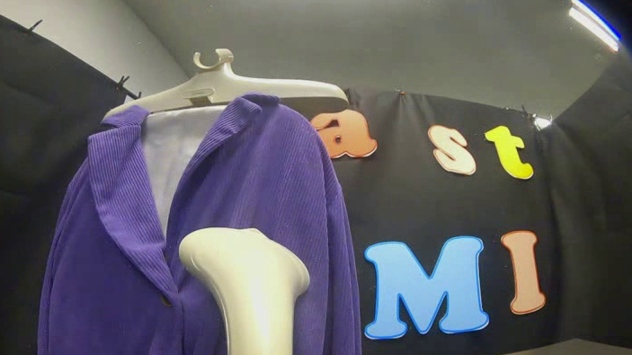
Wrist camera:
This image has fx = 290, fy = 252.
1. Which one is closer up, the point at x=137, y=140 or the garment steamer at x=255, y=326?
garment steamer at x=255, y=326
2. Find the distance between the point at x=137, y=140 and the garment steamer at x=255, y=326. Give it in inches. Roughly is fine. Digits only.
13
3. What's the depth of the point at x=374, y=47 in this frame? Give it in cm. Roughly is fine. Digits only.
247
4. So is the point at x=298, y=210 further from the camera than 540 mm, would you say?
No.
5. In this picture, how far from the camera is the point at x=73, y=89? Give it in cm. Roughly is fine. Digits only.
79
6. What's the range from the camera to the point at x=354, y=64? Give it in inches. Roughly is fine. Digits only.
108
